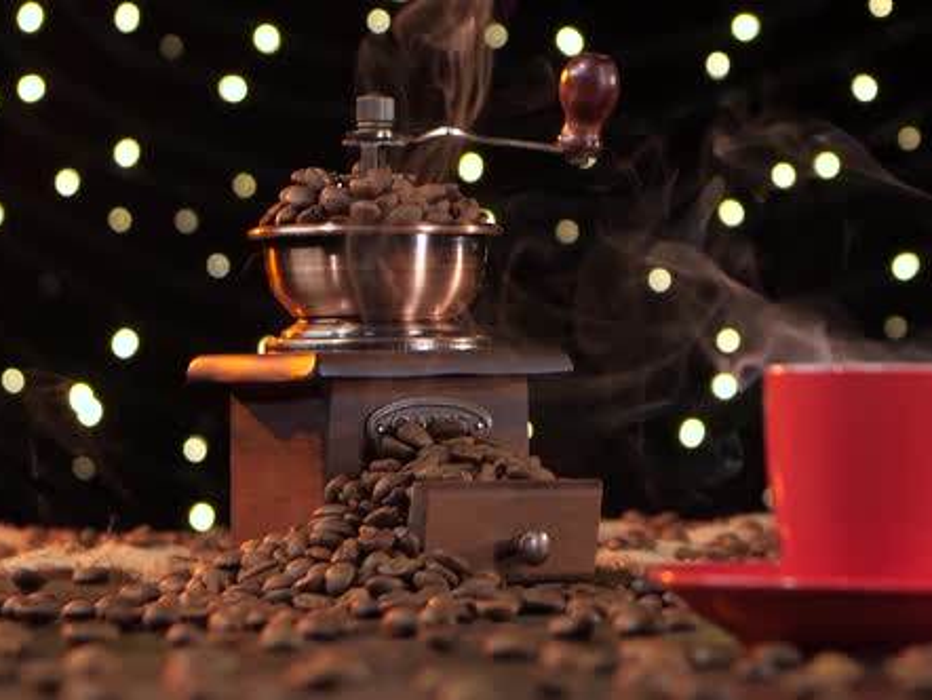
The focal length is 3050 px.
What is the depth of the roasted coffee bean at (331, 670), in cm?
82.3
